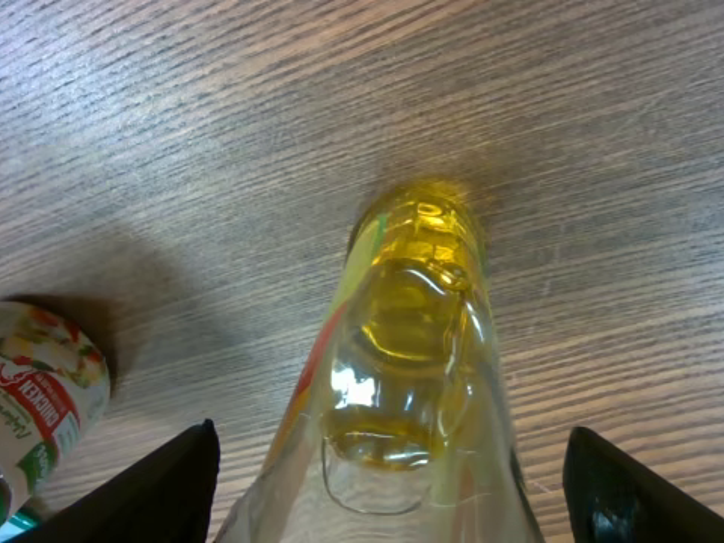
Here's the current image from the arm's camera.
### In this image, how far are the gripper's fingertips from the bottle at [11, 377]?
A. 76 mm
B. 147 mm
B

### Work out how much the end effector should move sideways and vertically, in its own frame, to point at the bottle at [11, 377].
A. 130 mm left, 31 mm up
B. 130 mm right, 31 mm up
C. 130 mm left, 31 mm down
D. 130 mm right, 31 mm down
C

